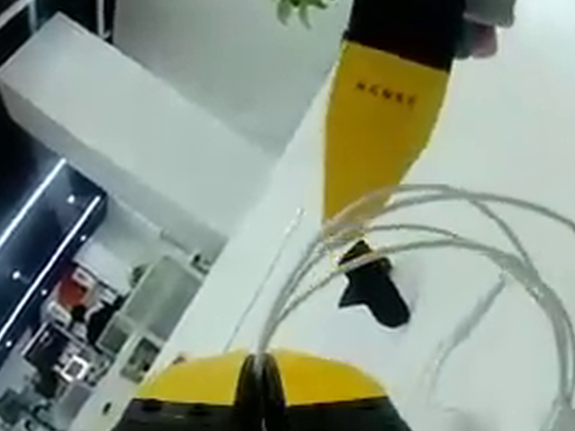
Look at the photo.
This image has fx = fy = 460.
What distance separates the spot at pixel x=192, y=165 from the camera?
Maybe 2.54m.
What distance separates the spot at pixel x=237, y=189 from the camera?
Maybe 2.59m.
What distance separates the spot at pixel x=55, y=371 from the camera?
Maybe 3.68m.
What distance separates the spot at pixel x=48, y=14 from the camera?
Maybe 2.47m.
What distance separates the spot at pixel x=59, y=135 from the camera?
Maybe 2.45m.
